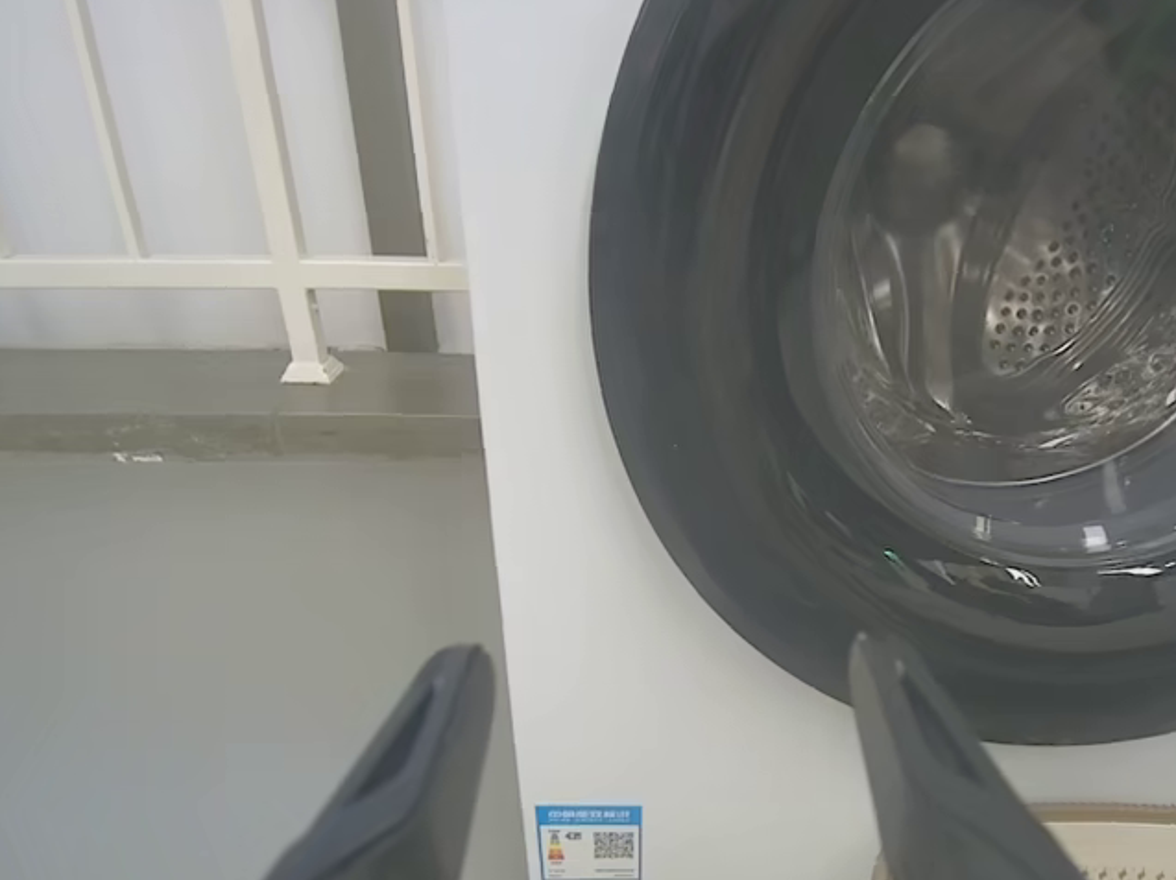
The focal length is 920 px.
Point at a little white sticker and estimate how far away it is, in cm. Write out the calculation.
Position in the image: (588, 851)
Edges: (540, 861), (641, 861)
Span in the image = 641 − 540 = 101 px
Physical span ≈ 6.1 cm
Depth = focal length × physical span / span in the image = 920 × 6.1 / 101 = 55.6 cm
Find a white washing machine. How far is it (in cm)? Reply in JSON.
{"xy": [1095, 211], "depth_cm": 42.9}
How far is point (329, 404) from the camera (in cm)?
108.5
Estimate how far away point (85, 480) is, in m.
1.077
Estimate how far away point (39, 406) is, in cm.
106.8
